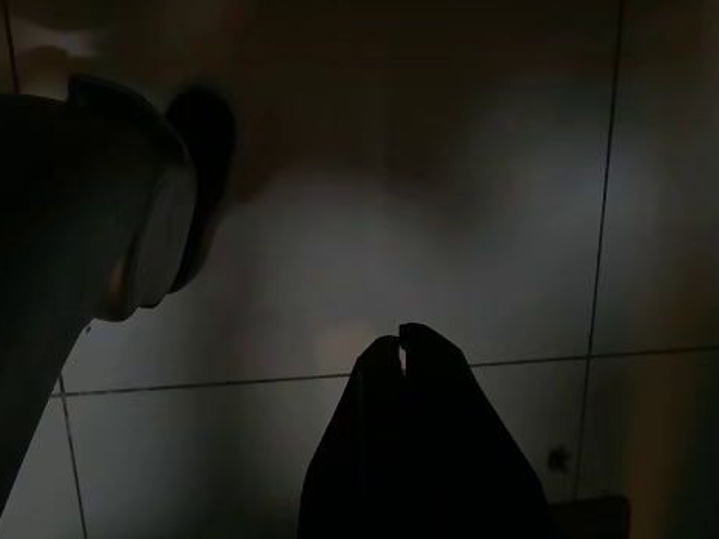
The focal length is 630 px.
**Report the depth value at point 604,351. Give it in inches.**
25.9in.

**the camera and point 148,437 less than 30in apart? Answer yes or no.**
Yes.

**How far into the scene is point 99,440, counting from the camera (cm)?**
59.7cm.

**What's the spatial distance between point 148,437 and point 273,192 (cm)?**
27.3cm.

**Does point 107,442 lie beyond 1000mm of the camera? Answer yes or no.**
No.

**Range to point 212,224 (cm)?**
55.8cm.

